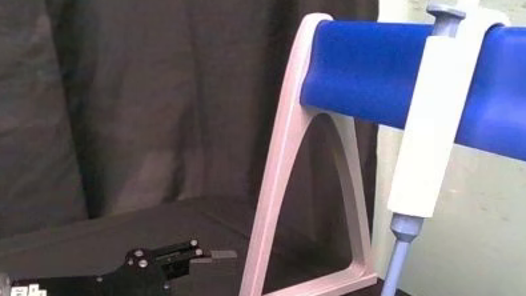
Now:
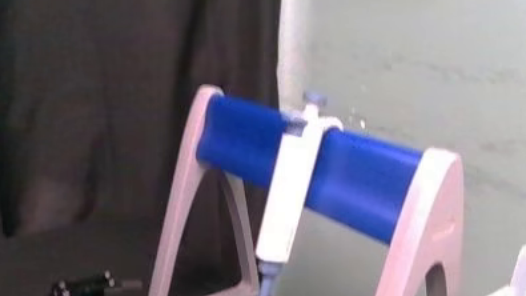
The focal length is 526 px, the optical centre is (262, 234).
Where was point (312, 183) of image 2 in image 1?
[467, 106]
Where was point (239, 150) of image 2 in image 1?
[356, 82]
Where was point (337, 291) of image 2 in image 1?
[458, 283]
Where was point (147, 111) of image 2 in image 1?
[239, 78]
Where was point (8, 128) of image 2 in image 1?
[91, 99]
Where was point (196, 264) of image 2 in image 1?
[295, 247]
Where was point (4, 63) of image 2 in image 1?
[86, 26]
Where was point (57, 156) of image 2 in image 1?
[143, 130]
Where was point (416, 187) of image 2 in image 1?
out of view
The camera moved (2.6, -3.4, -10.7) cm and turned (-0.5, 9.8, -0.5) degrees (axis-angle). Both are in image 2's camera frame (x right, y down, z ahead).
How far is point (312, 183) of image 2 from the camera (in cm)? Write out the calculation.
Match in image 1: (467, 106)
Lens distortion: small
Without the rotation = (467, 106) rotated by (0.5, -9.8, 0.5) degrees = (370, 109)
Shift in y = 109 − 183 = -74 px
Pixels from centre = 109 − 234 = -125 px
Depth = (focal length × move down − pixels from centre × move ahead) / shift = (526 × (-3.4) − (-125) × (-10.7)) / (-74) = (-1788.4 − 1337.5) / (-74) = -3125.9 / (-74) = 42.2 cm
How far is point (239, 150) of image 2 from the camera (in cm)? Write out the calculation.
Match in image 1: (356, 82)
Lens distortion: small
Without the rotation = (356, 82) rotated by (0.5, -9.8, 0.5) degrees = (266, 80)
Shift in y = 80 − 150 = -70 px
Pixels from centre = 80 − 234 = -154 px
Depth = (focal length × move down − pixels from centre × move ahead) / shift = (526 × (-3.4) − (-154) × (-10.7)) / (-70) = (-1788.4 − 1647.8) / (-70) = -3436.2 / (-70) = 49.1 cm
